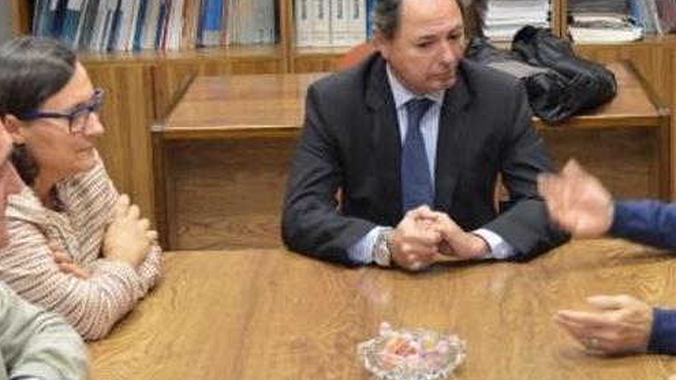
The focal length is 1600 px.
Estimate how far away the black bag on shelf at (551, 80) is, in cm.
403.1
